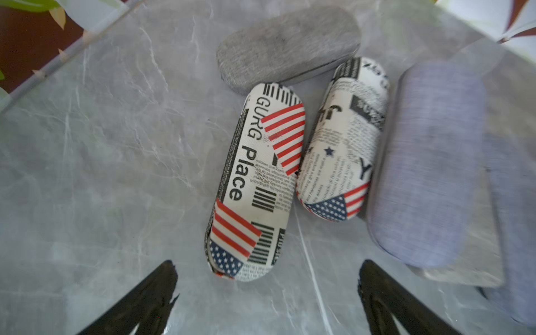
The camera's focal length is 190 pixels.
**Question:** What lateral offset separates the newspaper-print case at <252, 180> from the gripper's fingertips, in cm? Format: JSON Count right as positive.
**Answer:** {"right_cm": -1.1}

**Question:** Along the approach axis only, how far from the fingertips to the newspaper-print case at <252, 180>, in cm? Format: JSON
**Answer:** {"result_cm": 6.5}

